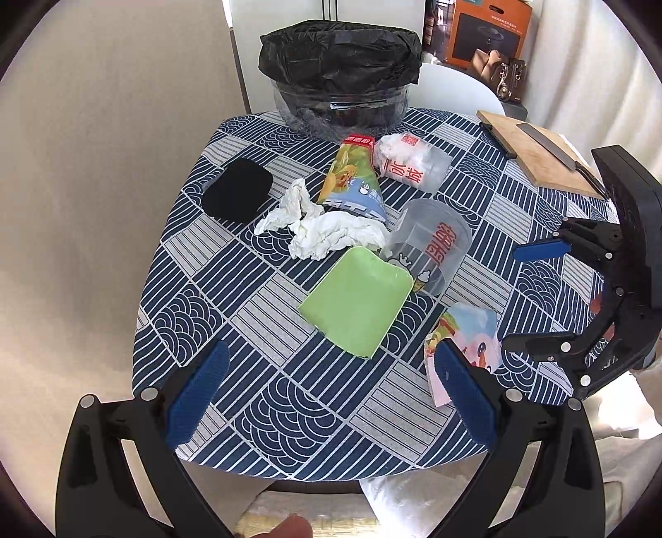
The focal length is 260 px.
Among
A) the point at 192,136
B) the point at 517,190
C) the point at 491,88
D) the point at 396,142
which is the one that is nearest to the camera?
the point at 396,142

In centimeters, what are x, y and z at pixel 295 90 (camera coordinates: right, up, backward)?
(-4.9, 24.9, -29.2)

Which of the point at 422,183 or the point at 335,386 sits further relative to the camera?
the point at 422,183

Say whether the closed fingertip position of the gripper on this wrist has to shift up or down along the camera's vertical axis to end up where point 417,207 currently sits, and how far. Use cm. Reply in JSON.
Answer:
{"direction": "up", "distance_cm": 8.9}

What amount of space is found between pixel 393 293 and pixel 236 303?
0.511ft

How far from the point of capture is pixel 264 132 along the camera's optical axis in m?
0.41

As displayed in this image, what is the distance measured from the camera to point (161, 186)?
1.729 feet

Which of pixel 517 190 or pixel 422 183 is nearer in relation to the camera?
pixel 422 183

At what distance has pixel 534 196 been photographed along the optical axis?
0.32 meters

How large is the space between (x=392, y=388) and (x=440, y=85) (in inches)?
27.85

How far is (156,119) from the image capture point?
454 millimetres

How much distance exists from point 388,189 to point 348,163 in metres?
0.07

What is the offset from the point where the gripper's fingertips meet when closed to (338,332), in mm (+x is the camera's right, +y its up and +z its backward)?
(7, -21, -86)

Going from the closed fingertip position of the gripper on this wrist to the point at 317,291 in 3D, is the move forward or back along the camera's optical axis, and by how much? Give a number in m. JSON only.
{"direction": "forward", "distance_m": 0.085}

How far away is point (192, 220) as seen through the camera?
0.31 m

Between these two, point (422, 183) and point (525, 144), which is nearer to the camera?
point (422, 183)

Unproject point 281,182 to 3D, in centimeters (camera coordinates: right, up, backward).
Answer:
(-6.7, 11.8, -33.2)

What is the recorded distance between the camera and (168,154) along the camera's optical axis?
53.9 cm

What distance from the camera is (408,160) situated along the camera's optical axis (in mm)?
276

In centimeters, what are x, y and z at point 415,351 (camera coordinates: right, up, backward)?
(7.9, -7.7, -21.9)

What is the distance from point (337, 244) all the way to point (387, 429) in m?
0.18

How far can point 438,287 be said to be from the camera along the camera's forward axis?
9.66 inches

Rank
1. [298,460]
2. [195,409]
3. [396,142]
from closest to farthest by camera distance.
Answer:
[195,409]
[298,460]
[396,142]

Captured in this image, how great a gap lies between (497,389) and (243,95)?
1.59 m

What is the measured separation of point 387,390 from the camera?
0.666 ft

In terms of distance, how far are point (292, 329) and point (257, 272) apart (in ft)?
0.25

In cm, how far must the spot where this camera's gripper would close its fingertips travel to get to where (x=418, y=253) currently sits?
10.6
